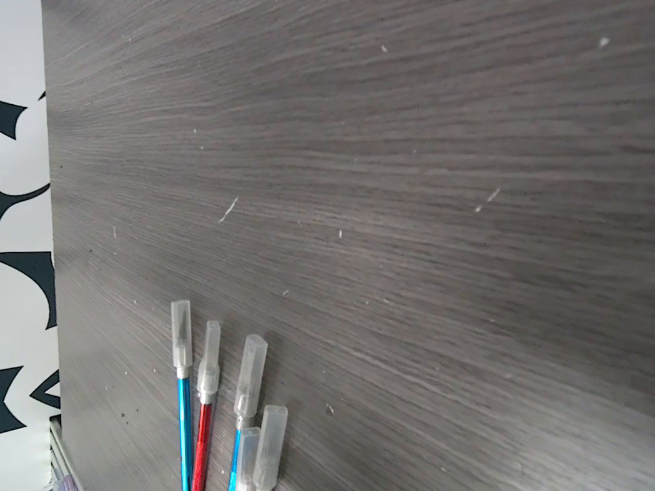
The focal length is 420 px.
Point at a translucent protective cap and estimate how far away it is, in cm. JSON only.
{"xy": [180, 309], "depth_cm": 26.4}
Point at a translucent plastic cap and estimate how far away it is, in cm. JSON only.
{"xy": [208, 367], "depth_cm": 24.0}
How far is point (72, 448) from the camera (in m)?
0.563
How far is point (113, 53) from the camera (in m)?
0.337
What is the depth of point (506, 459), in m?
0.128
